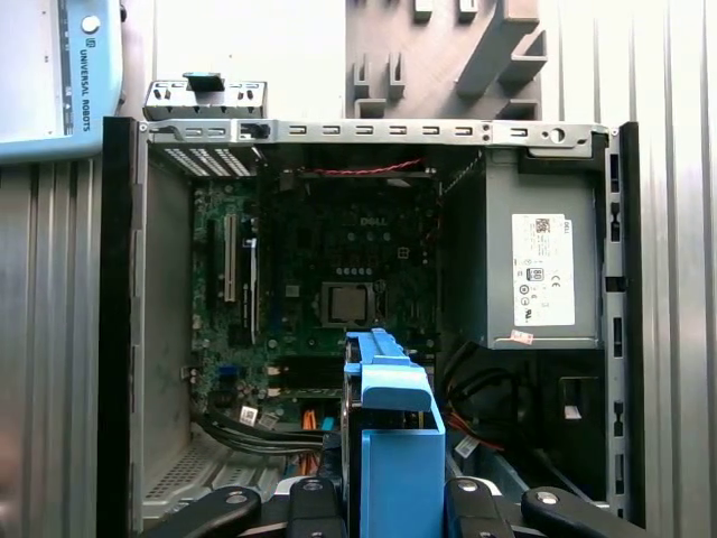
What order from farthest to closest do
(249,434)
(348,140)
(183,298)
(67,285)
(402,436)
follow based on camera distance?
(67,285)
(183,298)
(249,434)
(348,140)
(402,436)

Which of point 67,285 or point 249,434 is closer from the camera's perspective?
point 249,434

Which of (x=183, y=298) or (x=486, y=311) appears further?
(x=183, y=298)

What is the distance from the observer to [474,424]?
421 mm

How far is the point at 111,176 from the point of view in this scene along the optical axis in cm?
28.7

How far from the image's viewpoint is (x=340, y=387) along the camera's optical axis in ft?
1.400

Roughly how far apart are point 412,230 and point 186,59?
0.299 metres

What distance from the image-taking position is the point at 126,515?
0.918 feet

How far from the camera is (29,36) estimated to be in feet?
1.419

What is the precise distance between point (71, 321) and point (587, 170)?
0.496 metres

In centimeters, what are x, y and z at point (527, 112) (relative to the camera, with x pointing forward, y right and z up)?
(43.4, 16.6, 16.0)

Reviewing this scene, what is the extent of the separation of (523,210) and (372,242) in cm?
17.1

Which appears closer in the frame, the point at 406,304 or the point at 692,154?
the point at 406,304

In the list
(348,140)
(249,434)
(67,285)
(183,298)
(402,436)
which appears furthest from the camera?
(67,285)

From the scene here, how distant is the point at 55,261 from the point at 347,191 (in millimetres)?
313

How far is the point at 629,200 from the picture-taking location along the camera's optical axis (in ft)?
0.968

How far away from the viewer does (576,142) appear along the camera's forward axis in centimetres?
29.7

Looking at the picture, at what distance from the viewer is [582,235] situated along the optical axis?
0.308m

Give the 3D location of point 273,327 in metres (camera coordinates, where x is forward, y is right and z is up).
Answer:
(0.440, -0.084, -0.053)

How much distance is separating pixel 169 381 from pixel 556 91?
0.489m

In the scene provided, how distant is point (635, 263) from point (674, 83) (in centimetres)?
31.4

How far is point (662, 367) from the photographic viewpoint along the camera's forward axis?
1.528ft

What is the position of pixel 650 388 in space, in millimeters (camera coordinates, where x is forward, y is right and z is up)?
(465, 309, -120)
